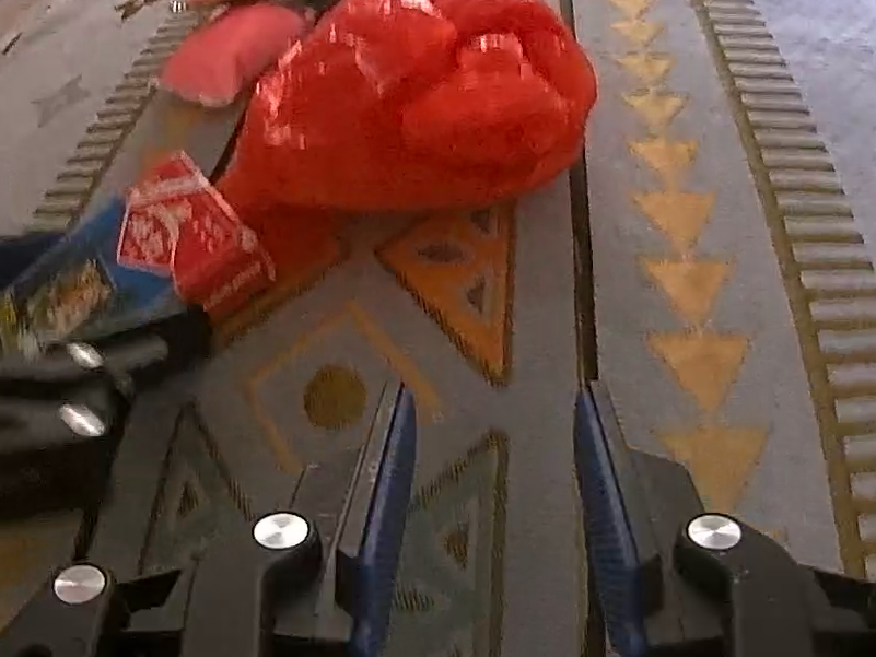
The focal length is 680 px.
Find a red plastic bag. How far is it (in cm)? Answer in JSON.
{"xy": [448, 93], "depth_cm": 17.3}
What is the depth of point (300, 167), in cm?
17.9
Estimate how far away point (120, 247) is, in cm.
18.4
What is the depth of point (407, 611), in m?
0.131
